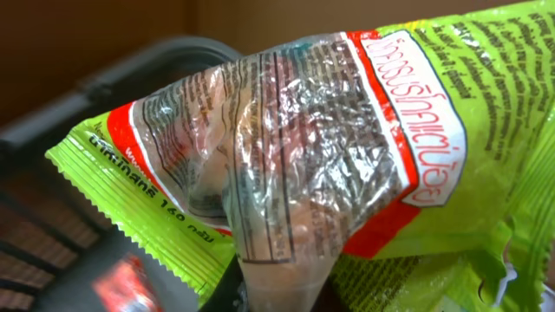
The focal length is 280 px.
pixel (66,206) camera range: 0.352 metres
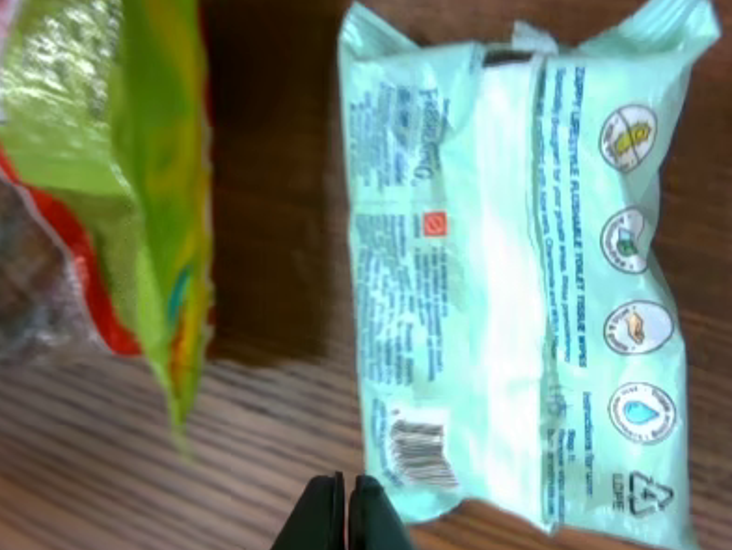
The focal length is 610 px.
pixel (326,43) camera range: 0.163 metres
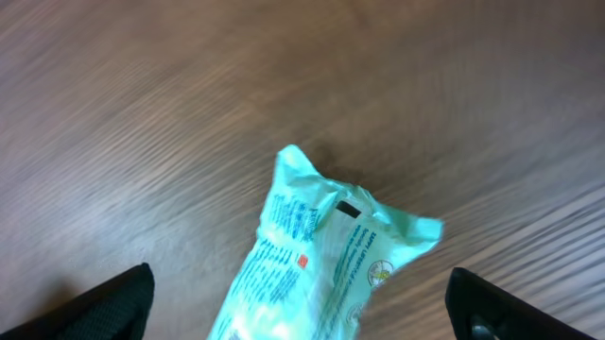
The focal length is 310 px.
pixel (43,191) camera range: 0.190 metres
